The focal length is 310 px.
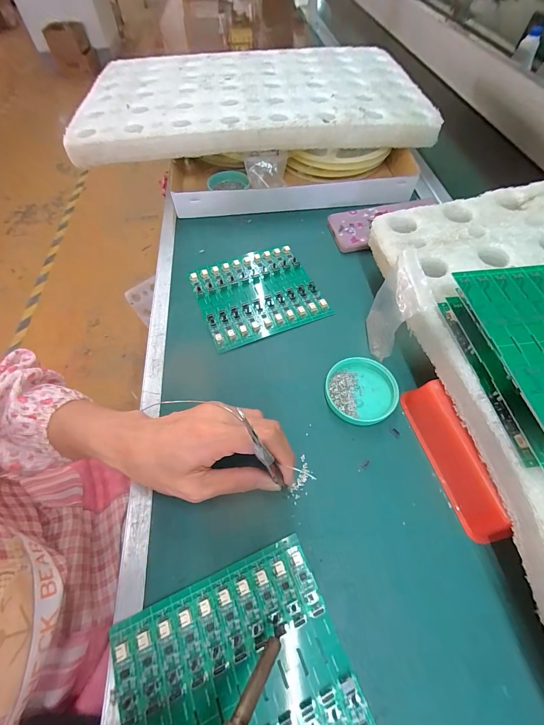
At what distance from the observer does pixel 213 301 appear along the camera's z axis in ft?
1.214

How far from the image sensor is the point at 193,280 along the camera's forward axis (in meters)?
0.385

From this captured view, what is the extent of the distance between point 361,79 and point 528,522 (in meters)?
0.666

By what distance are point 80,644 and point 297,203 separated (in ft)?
1.828

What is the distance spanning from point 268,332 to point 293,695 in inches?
11.15

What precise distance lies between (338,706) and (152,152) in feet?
2.012

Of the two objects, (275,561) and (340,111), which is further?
(340,111)

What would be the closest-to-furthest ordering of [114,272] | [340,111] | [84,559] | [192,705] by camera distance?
[192,705] → [84,559] → [340,111] → [114,272]

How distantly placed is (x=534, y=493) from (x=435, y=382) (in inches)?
3.92

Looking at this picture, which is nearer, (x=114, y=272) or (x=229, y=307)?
(x=229, y=307)

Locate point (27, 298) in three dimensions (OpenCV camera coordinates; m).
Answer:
(-1.202, -0.314, 1.525)

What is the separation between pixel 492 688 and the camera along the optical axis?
0.634 ft

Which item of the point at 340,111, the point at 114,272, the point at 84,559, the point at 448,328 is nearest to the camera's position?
the point at 448,328

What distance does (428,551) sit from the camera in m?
0.232

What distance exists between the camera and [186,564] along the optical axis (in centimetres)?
23.1

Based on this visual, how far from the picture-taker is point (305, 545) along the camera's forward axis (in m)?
0.235

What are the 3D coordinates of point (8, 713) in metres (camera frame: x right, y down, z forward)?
(-0.161, 0.214, 0.189)

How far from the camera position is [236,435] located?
0.209 m

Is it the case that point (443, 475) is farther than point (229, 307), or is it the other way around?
point (229, 307)

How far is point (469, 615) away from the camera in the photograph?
0.212 metres

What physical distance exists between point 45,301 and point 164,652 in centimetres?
171.8

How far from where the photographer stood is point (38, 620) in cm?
21.7

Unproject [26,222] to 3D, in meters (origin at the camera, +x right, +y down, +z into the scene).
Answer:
(-1.392, -0.793, 1.754)
